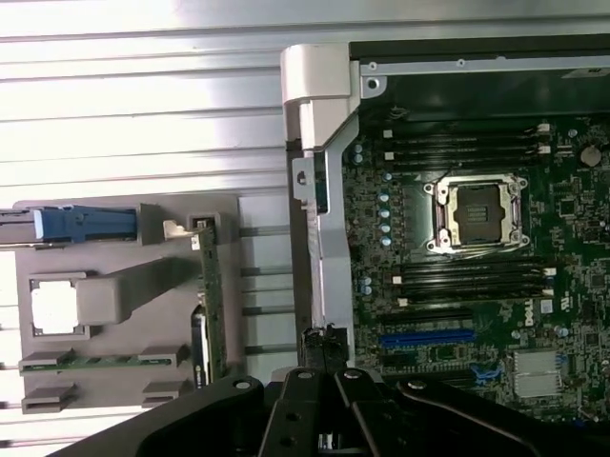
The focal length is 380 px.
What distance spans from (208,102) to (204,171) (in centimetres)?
6.9

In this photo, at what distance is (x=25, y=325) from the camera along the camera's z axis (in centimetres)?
36.3

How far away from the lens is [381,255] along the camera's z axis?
361 mm

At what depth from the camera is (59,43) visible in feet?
1.20

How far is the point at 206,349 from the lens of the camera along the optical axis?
0.30 m

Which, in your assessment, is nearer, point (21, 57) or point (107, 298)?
point (107, 298)

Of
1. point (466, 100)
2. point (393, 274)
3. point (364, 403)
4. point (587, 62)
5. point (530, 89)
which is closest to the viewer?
point (364, 403)

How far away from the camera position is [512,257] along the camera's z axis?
36.3cm

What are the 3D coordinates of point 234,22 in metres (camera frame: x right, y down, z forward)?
(-0.068, -0.207, 0.366)

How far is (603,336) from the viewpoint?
37.2 cm

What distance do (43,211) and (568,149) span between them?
0.44 metres

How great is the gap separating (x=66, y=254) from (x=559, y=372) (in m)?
0.50

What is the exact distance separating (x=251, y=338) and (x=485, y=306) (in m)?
0.23

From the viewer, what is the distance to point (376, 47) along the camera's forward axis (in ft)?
0.67

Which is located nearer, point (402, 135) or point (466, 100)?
point (466, 100)

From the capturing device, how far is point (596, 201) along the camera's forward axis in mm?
366

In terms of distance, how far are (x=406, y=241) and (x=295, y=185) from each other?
0.18 meters

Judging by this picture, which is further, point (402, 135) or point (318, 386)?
point (402, 135)

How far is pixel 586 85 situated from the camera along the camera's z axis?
26.8cm

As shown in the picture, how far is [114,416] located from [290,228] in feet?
0.86

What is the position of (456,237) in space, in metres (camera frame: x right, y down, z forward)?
(0.145, 0.004, 0.357)

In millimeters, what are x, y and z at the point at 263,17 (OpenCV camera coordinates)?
(-40, -212, 366)

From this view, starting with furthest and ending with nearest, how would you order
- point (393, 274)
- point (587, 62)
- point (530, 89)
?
point (393, 274) > point (530, 89) > point (587, 62)
